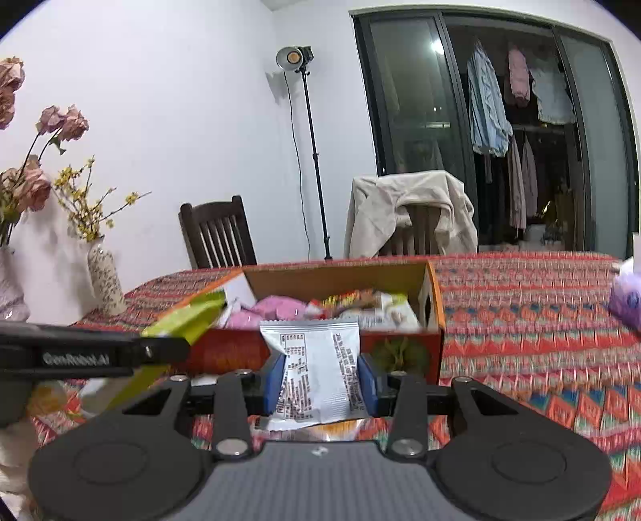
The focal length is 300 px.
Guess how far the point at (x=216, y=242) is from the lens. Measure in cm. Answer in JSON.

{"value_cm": 114.5}

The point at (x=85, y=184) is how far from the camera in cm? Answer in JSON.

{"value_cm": 57.7}

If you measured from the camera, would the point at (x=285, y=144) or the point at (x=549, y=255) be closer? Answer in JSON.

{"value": "point at (x=549, y=255)"}

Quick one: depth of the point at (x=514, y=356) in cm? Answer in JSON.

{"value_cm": 27.9}

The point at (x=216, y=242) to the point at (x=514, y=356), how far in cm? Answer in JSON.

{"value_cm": 111.0}

